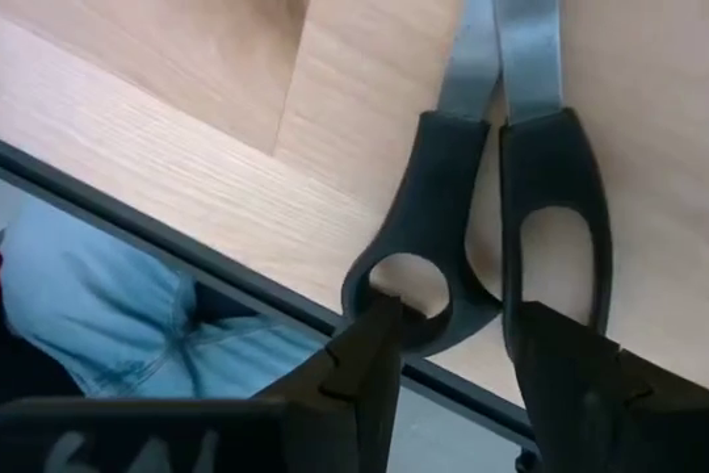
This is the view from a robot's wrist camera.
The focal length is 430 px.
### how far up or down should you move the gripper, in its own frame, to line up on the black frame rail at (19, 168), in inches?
Up 1.0 inches.

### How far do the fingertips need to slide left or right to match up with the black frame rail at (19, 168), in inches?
Left 6.1 inches.

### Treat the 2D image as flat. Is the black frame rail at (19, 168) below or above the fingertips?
Above.

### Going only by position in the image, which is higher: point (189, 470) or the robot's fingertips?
The robot's fingertips.

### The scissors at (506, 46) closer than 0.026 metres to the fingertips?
No.

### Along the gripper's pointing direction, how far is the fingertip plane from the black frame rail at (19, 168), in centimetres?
Around 5.9 centimetres.

